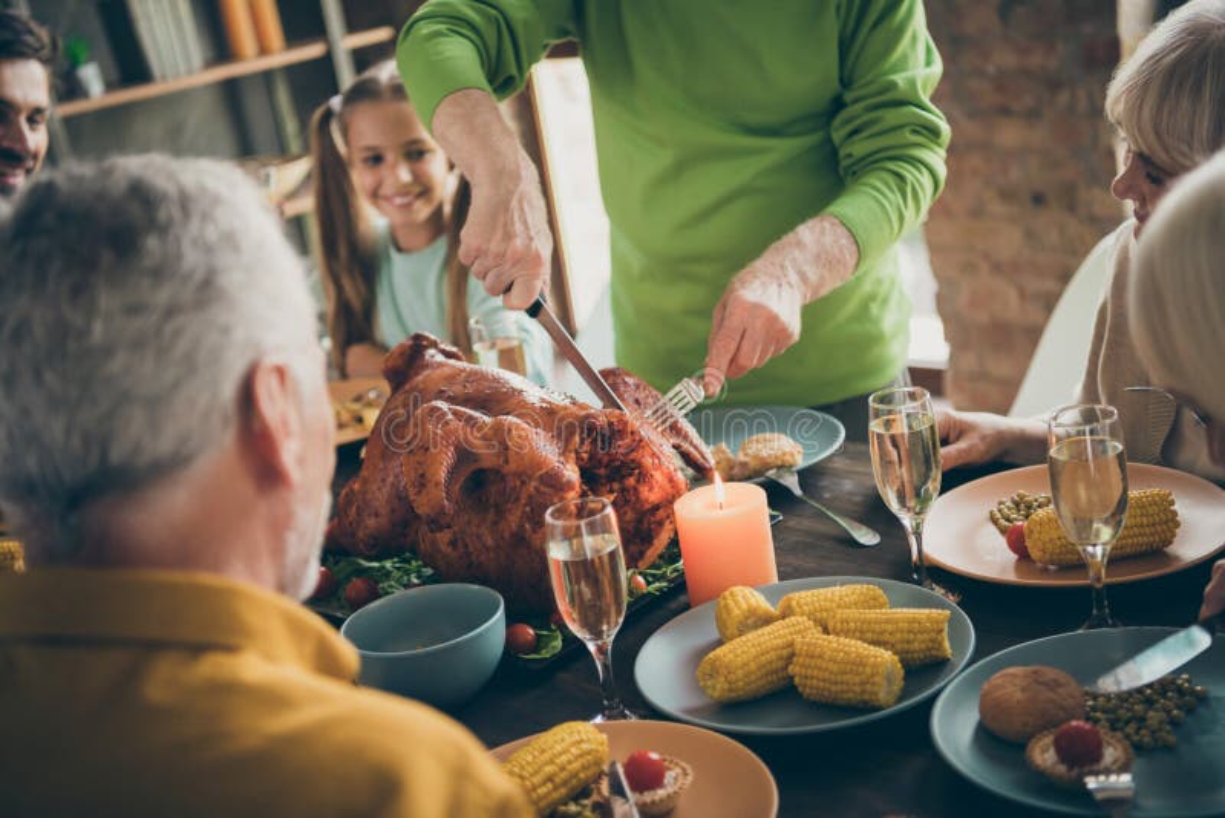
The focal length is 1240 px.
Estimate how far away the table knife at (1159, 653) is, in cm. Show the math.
Opposite edges: (1093, 692), (1214, 623)
True size across the line of sight ≈ 13.0 cm
Apparent size = √((1214 - 1093)² + (692 - 623)²) = 139 px
Distance = focal length · true size / apparent size = 1240 · 13.0 / 139 = 116.0 cm
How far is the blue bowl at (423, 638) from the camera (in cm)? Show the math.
Opposite edges: (341, 633), (506, 633)
True size across the line of sight ≈ 19.8 cm
Apparent size = 506 - 341 = 165 px
Distance = focal length · true size / apparent size = 1240 · 19.8 / 165 = 148.8 cm
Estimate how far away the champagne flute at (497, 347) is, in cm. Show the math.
Opposite edges: (471, 318), (525, 375)
True size across the line of sight ≈ 14.0 cm
Apparent size = √((525 - 471)² + (375 - 318)²) = 79 px
Distance = focal length · true size / apparent size = 1240 · 14.0 / 79 = 219.7 cm
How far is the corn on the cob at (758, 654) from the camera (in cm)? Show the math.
Opposite edges: (698, 684), (821, 632)
True size across the line of sight ≈ 14.0 cm
Apparent size = √((821 - 698)² + (684 - 632)²) = 134 px
Distance = focal length · true size / apparent size = 1240 · 14.0 / 134 = 129.6 cm
